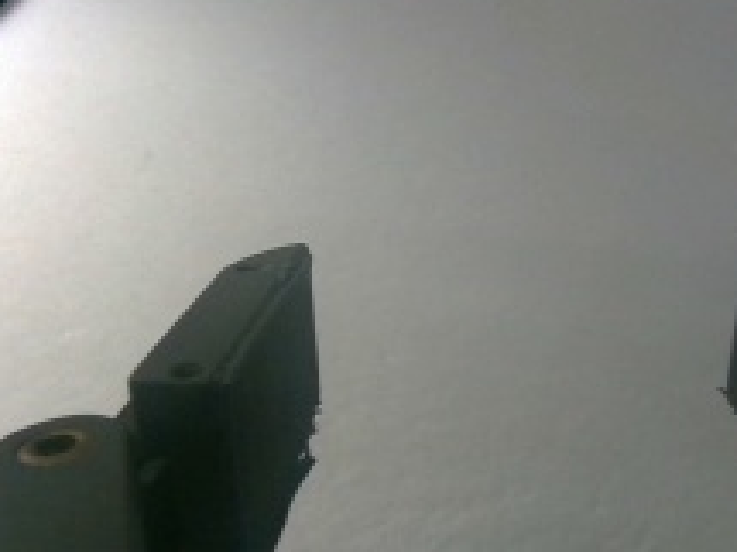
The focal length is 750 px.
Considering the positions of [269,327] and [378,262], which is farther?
[378,262]

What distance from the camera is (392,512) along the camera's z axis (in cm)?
14.2

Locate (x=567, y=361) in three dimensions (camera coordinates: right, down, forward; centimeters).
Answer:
(4.3, 1.9, 15.7)

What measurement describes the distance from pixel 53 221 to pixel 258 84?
0.227 ft

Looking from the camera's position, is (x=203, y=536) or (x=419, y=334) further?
(x=419, y=334)

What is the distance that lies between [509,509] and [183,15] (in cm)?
19.4

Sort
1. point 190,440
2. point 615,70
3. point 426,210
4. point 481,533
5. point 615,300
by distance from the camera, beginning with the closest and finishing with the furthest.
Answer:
point 190,440, point 481,533, point 615,300, point 426,210, point 615,70

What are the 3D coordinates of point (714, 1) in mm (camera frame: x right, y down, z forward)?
(112, -89, 231)

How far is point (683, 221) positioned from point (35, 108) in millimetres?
186

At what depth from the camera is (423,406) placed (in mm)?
155

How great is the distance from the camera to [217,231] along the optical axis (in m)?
0.193

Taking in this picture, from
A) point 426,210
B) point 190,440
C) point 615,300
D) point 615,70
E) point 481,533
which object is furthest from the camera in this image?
point 615,70

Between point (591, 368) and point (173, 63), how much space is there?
16.0cm

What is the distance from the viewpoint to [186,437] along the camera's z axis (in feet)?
0.242

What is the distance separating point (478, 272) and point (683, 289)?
4.8 centimetres

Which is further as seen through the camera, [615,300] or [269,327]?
[615,300]

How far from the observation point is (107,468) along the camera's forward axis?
69 millimetres

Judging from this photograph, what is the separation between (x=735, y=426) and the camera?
0.142 m

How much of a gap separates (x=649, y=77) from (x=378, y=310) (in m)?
0.111

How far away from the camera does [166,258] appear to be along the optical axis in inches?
7.47

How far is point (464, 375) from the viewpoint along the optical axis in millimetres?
158

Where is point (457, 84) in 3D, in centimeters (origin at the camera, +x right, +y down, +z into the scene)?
(2.7, -5.6, 21.9)

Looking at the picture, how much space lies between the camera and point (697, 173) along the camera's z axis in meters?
0.186
